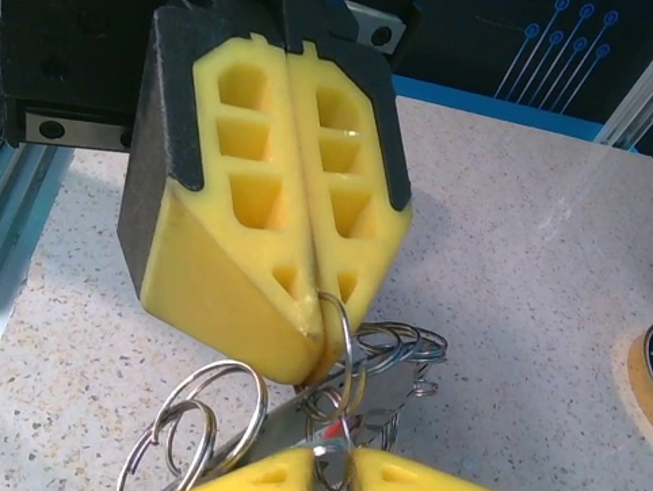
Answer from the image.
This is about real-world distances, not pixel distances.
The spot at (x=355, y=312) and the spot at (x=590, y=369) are 0.386 m apart.
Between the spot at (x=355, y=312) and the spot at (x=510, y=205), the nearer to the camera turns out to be the spot at (x=355, y=312).
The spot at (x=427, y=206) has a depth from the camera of 0.506 m.
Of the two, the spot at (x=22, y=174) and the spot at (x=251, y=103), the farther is the spot at (x=22, y=174).
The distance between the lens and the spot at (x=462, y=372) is 0.375 m.
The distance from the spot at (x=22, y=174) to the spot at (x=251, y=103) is 0.355 m.
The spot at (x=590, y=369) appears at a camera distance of 0.414 m.
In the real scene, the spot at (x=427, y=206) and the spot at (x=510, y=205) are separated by 0.104 m, point to point.
